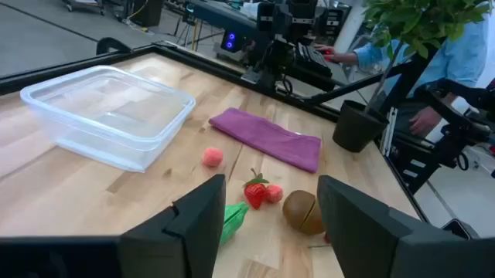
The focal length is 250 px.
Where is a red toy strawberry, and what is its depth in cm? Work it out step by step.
Position in the image: (255, 189)
Opposite edges: (244, 184), (266, 194)
Span in the image = sqrt((266 - 244)^2 + (194 - 184)^2) = 24 px
Physical span: about 3.5 cm
Distance from the camera = focal length * physical span / span in the image = 250 * 3.5 / 24 = 36.5 cm
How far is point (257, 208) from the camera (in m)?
0.35
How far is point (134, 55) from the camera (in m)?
0.69
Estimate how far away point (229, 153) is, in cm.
45.2
